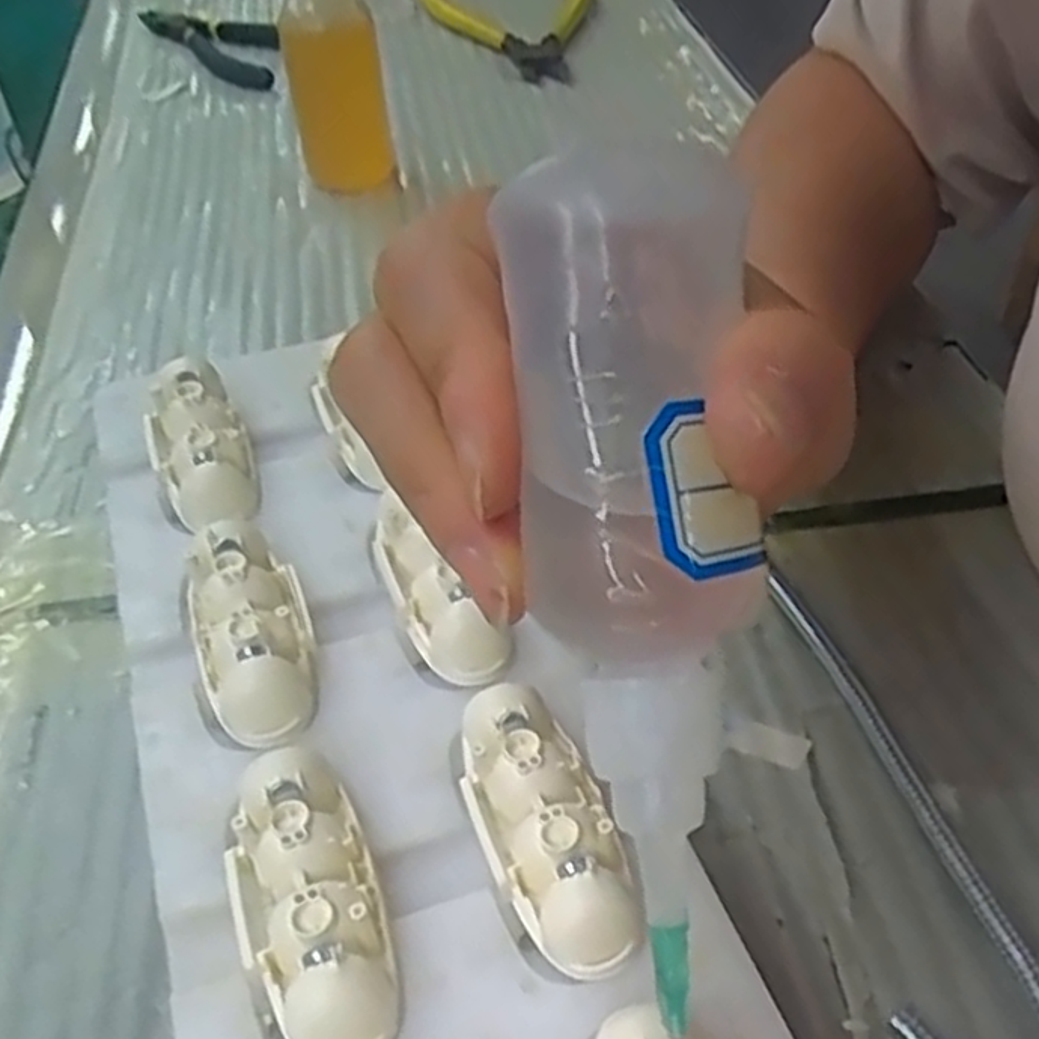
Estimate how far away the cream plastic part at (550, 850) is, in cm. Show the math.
Edge pixels: (487, 688), (603, 977)
Physical span ≈ 6.0 cm
Apparent span = √((603 - 487)² + (977 - 688)²) = 311 px
Focal length ≈ 1090 px
Depth = focal length · physical span / apparent span = 1090 · 6.0 / 311 = 21.0 cm
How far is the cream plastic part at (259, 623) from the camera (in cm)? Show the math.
Edge pixels: (229, 521), (269, 749)
Physical span ≈ 5.2 cm
Apparent span = √((269 - 229)² + (749 - 521)²) = 231 px
Depth = focal length · physical span / apparent span = 1090 · 5.2 / 231 = 24.5 cm
